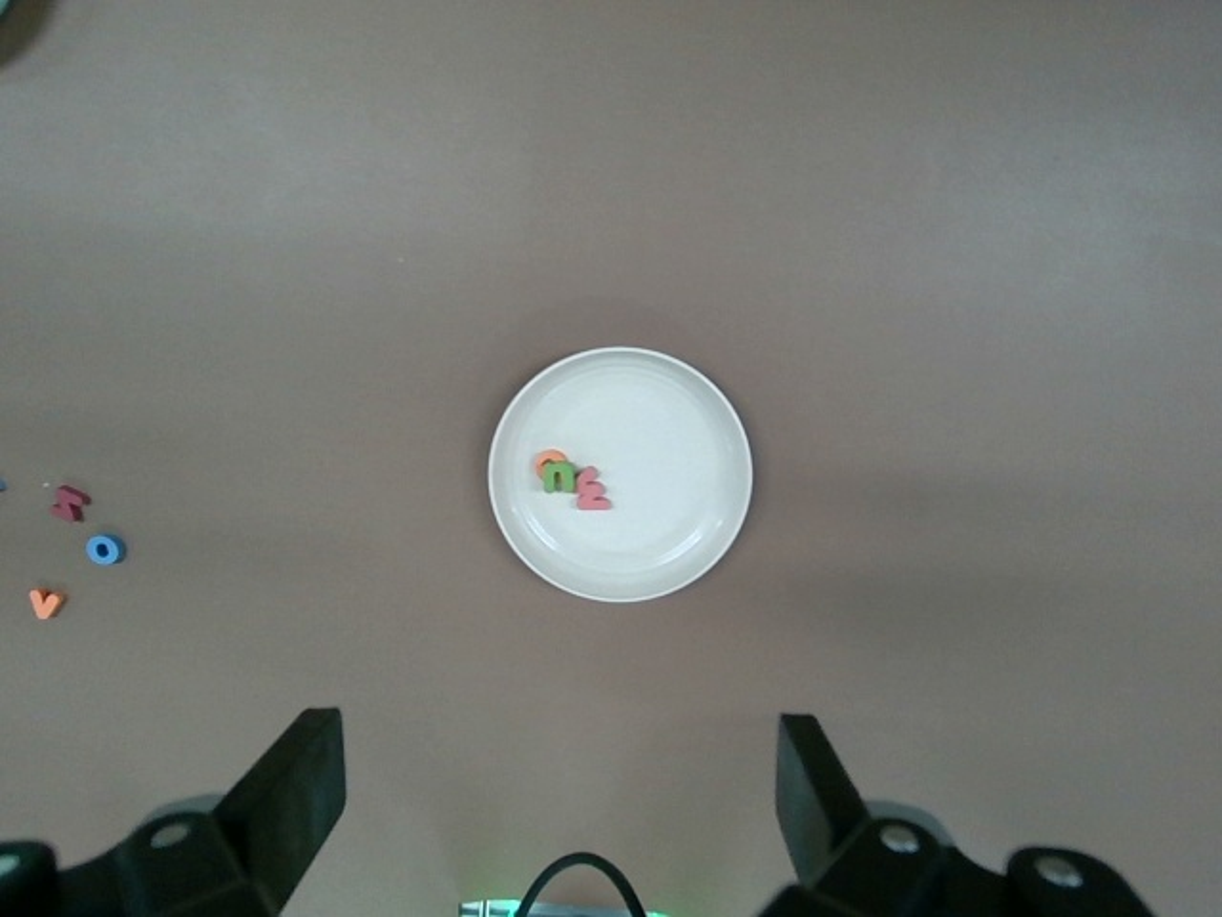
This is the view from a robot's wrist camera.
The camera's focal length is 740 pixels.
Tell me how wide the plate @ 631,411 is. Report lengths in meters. 0.198 meters
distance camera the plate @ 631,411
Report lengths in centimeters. 56.6 centimeters
